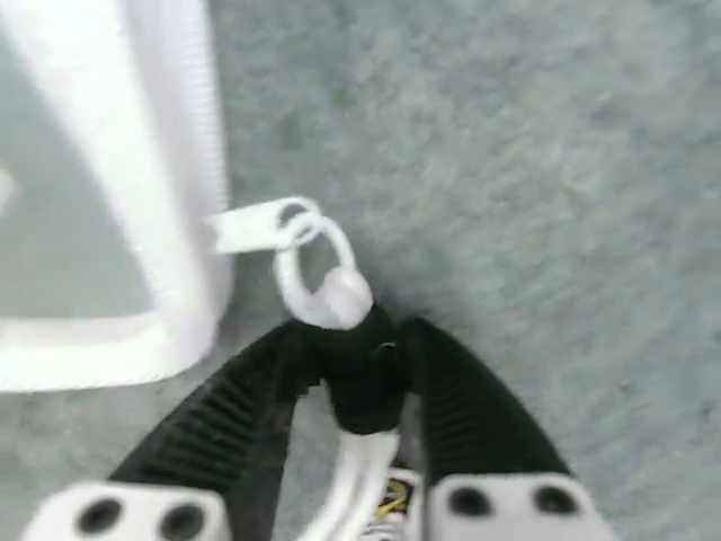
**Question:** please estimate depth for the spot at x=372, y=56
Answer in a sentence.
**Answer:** The spot at x=372, y=56 is at a depth of 9.8 cm.

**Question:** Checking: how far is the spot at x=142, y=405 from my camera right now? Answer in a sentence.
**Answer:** The distance from the camera to the spot at x=142, y=405 is 13.5 cm.

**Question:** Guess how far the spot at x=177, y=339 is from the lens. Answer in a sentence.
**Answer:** In camera coordinates, the spot at x=177, y=339 has a depth of 12.4 cm.

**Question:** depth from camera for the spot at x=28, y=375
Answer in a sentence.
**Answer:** In camera coordinates, the spot at x=28, y=375 has a depth of 12.8 cm.

